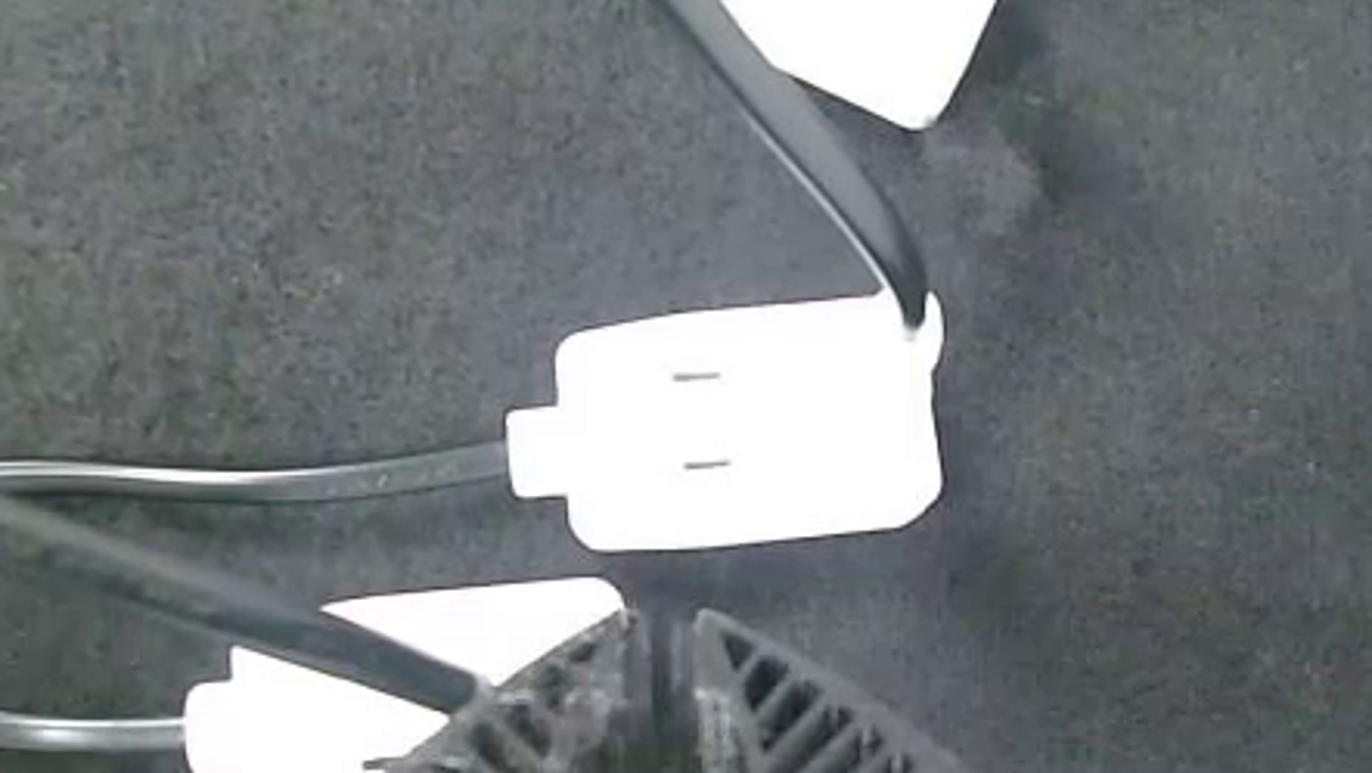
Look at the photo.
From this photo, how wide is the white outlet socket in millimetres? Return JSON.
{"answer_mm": 30}
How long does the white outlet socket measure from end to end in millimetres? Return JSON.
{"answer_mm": 56}
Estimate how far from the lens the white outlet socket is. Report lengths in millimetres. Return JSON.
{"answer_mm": 179}
